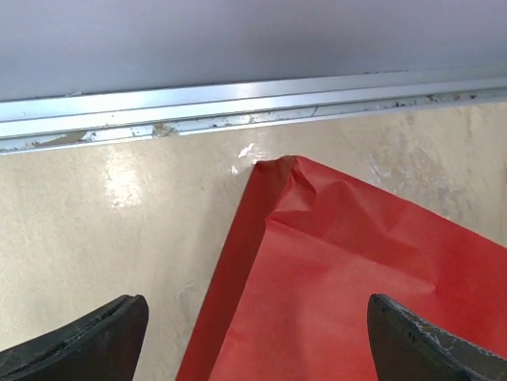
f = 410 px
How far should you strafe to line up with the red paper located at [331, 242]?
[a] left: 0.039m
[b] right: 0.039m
[b] right: 0.039m

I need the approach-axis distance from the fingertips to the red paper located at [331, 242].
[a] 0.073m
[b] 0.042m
[a] 0.073m

